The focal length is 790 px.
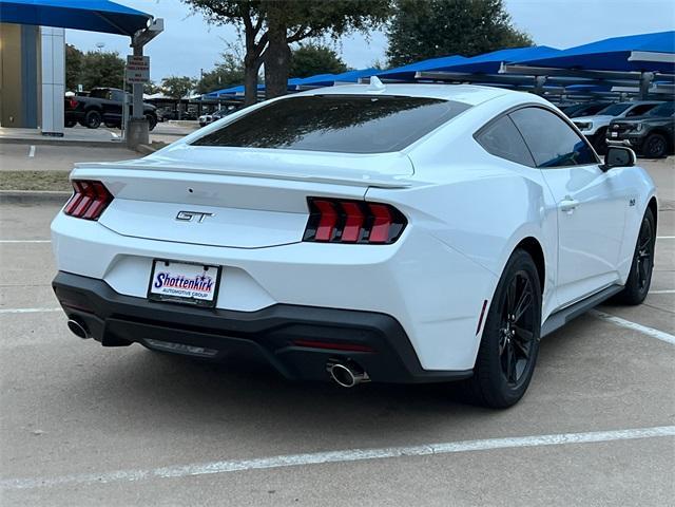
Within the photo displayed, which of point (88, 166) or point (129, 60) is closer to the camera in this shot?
point (88, 166)

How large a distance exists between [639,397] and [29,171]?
11.7 metres

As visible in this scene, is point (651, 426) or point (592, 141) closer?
point (651, 426)

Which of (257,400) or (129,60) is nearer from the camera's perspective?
(257,400)

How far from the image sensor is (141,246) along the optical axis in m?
3.39

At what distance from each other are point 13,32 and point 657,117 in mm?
23249

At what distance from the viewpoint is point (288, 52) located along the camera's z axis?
1788 cm

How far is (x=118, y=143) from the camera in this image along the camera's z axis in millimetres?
22688

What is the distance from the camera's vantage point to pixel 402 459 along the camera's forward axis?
336 cm

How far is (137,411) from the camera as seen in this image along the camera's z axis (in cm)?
382

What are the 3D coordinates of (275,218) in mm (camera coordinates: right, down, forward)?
(-256, -147, 3277)

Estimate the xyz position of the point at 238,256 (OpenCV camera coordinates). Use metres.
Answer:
(-0.40, 0.01, 3.22)

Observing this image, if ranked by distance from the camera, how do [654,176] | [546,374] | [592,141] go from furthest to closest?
[592,141] > [654,176] > [546,374]

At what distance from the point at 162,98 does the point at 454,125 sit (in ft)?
256

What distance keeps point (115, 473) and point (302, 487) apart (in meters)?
0.75

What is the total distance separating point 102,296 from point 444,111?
195 cm

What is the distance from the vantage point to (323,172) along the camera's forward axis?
10.9 feet

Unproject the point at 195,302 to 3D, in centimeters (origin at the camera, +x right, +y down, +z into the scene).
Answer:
(-59, 20, 329)

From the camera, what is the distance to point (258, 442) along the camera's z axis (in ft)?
11.5

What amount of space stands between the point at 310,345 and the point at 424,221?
2.23 feet

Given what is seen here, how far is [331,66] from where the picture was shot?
7350 centimetres

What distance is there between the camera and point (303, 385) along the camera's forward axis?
4.24 m

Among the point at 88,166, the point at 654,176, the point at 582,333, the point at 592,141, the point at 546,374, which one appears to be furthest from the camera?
the point at 592,141
